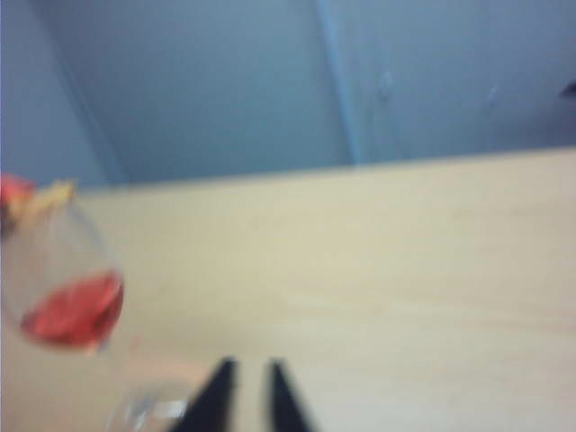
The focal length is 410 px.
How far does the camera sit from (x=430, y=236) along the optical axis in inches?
19.29

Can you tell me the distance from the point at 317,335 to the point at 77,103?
2483 mm

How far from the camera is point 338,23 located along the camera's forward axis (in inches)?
67.33

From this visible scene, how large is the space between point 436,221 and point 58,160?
2.299 meters

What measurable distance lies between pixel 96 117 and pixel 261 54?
46.29 inches

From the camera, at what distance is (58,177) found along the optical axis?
7.424 ft

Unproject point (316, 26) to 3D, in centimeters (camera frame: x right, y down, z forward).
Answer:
(9.9, -79.9, 174.6)

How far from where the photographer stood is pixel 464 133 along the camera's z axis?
172.7 cm

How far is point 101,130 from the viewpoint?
8.181ft

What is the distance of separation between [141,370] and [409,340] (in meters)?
0.259

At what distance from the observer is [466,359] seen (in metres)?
0.322

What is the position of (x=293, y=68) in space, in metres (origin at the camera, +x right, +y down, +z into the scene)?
(0.003, -0.666, 1.873)

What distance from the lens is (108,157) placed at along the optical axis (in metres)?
2.563

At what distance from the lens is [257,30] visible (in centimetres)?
183.8

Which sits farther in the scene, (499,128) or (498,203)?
(499,128)

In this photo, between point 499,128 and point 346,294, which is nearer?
point 346,294

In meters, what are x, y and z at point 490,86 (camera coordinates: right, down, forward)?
(0.770, -0.498, 1.603)

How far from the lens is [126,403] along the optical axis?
14.61 inches

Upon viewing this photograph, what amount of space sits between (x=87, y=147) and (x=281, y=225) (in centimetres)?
220.8

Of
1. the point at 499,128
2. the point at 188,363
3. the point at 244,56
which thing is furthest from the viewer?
the point at 244,56

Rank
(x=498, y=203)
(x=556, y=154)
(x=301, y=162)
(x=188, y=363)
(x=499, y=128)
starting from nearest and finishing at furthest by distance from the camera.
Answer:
1. (x=188, y=363)
2. (x=498, y=203)
3. (x=556, y=154)
4. (x=499, y=128)
5. (x=301, y=162)

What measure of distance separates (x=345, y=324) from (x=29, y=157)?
225.7cm

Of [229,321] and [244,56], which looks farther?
[244,56]
